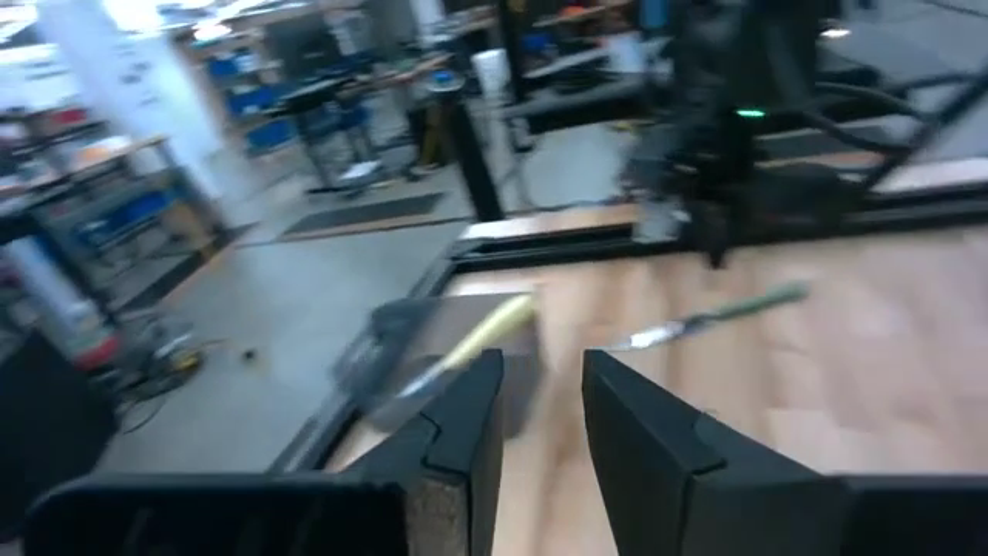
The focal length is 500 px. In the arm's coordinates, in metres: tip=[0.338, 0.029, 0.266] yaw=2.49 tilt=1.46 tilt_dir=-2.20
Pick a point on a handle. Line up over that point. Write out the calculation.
Handle: pixel (513, 314)
Spot straight below the gripper: below the picture
Error right in the picture ≈ -0.041 m
Error up in the picture ≈ 0.337 m
Picture right, in the arm's axes = (cos(yaw), sin(yaw)) = (cos(2.49), sin(2.49)) = (-0.795, 0.606)
Picture up, in the arm's axes = (-sin(yaw), cos(yaw)) = (-0.606, -0.795)
Move = error right * picture right + error up * picture up = -0.041 * (-0.795, 0.606) + 0.337 * (-0.606, -0.795) = (-0.172, -0.293) m
New position = tip + move = (0.338, 0.029) + (-0.172, -0.293) = (0.166, -0.264) m
Distance to move = sqrt((-0.172)^2 + (-0.293)^2) = 0.340 m
Lined up before the move (within 0.02 m)? 0.340 >= 0.02, so no
